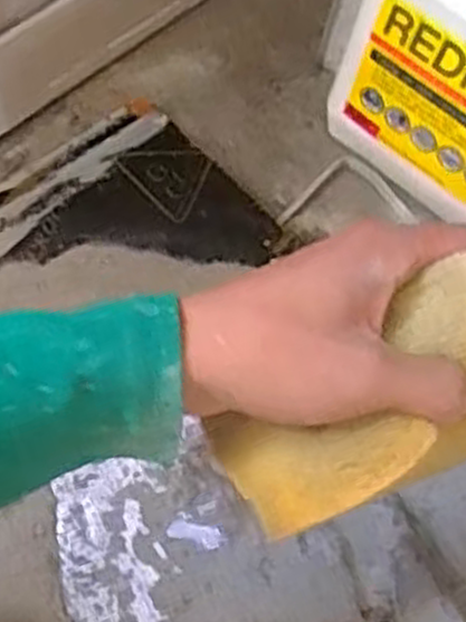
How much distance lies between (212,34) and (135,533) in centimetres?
52.0

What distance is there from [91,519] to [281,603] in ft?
0.507

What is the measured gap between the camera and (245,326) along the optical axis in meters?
0.297

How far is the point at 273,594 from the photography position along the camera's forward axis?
623mm

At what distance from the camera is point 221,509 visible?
2.120 ft

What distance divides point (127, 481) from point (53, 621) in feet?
0.388

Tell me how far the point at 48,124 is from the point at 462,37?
1.250 feet

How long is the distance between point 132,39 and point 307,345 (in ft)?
2.101

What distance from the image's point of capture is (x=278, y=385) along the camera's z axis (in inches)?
11.61

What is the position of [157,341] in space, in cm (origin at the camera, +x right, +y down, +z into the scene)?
(-2.6, 1.1, 29.2)

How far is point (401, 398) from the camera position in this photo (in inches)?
11.86

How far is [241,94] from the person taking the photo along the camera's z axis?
0.874 m

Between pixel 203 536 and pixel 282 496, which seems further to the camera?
pixel 203 536

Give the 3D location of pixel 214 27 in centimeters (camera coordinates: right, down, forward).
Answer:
(-2.1, -28.8, 89.7)

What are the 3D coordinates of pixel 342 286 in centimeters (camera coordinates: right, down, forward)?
(3.8, -0.8, 30.8)

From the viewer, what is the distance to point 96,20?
0.815 metres

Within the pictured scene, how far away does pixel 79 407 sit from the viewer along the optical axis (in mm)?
296

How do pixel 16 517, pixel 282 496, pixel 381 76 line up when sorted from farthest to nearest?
pixel 381 76 → pixel 16 517 → pixel 282 496

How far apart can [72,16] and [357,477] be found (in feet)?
2.018

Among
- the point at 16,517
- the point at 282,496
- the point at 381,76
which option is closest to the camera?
the point at 282,496

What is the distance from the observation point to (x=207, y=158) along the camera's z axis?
2.676ft

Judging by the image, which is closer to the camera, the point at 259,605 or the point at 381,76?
the point at 259,605
